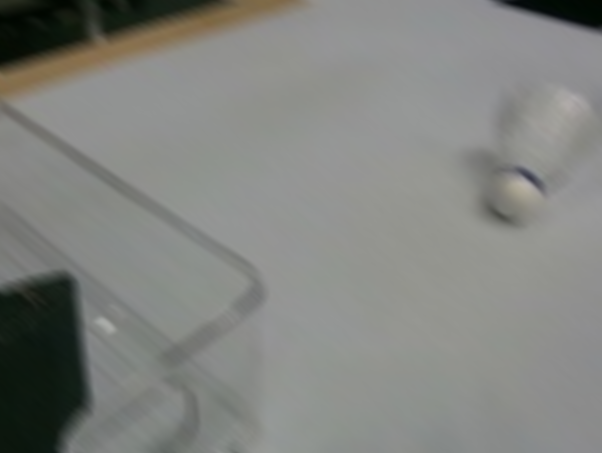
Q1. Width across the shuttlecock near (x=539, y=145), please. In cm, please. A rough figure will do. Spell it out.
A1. five centimetres

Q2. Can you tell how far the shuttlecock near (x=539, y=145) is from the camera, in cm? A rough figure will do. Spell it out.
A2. thirty-four centimetres

